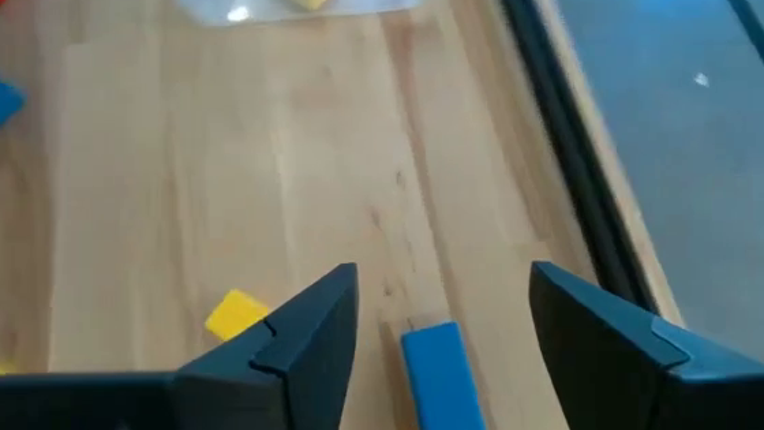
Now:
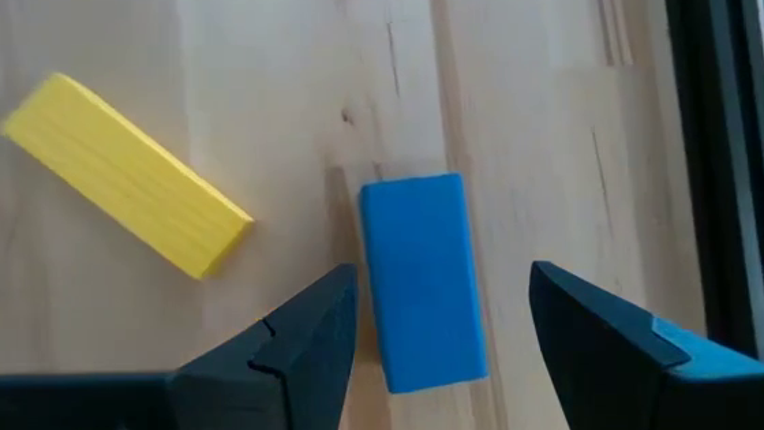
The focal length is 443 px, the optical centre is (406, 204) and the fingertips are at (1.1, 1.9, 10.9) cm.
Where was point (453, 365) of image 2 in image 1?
out of view
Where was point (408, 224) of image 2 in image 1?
[431, 355]
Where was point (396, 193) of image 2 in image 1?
[423, 337]
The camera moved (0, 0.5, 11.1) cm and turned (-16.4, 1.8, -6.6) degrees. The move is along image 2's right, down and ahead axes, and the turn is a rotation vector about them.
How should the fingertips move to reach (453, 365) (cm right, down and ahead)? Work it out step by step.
In image 1: out of view, so can't triangulate
Depth ~ 12.5 cm
Right of the camera = (x - centre x) * depth / focal length = (453 - 406) * 12.5 / 443 = 1.3 cm
Down from the camera = (y - centre y) * depth / focal length = (365 - 204) * 12.5 / 443 = 4.5 cm
From the fingertips = (right, down, depth) - fingertips = (1.3, 4.5, 12.5) - (1.1, 1.9, 10.9) = (0.2, 2.6, 1.6) cm
Between the fingers? no
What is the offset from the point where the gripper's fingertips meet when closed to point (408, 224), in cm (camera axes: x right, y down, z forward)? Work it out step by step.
In image 1: (431, 355)
Lens distortion: small
Without the rotation = (431, 355) rotated by (16.4, -1.8, 6.6) degrees = (407, 224)
Parallax in x = 407 - 408 = -1 px, too small to triangulate
Depth ~ 12.5 cm
Right of the camera = (x - centre x) * depth / focal length = (408 - 406) * 12.5 / 443 = 0.1 cm
Down from the camera = (y - centre y) * depth / focal length = (224 - 204) * 12.5 / 443 = 0.6 cm
From the fingertips = (right, down, depth) - fingertips = (0.1, 0.6, 12.5) - (1.1, 1.9, 10.9) = (-1.0, -1.3, 1.6) cm
Between the fingers? no
